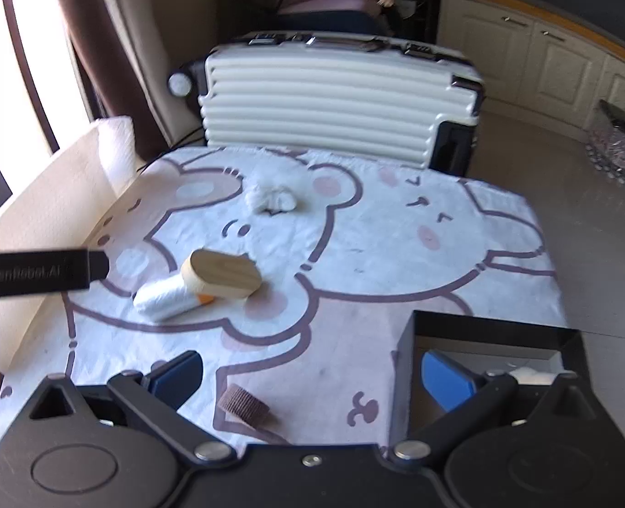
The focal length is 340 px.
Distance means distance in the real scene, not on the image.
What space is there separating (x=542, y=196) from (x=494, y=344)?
743 mm

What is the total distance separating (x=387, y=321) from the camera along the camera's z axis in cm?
36.3

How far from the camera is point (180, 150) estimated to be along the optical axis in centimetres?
62.2

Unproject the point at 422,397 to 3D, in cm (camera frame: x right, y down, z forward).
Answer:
(10.8, 14.0, 30.1)

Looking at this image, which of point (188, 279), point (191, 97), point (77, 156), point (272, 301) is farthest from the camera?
point (191, 97)

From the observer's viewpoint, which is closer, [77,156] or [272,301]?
[272,301]

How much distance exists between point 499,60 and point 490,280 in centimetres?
110.0

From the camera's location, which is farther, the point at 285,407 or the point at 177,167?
the point at 177,167

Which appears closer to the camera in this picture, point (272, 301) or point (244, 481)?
point (244, 481)

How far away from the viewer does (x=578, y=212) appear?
0.778 meters

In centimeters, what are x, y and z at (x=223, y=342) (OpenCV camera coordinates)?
(-9.6, 9.4, 34.9)

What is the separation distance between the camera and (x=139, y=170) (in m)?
0.619

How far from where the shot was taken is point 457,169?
0.557 m

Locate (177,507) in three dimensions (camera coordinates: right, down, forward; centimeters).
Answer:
(-2.1, 3.9, 3.9)

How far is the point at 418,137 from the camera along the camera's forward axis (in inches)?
20.50

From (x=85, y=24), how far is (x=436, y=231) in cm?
65.6

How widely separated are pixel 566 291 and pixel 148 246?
0.811 meters

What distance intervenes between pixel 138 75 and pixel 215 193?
0.270 m

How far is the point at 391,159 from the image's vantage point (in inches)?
22.19

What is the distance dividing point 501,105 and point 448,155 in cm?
91.4

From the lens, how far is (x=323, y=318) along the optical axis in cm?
36.9

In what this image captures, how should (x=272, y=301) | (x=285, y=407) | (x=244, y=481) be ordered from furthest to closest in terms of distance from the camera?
(x=272, y=301) > (x=285, y=407) > (x=244, y=481)

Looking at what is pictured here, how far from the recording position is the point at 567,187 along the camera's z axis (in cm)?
86.2
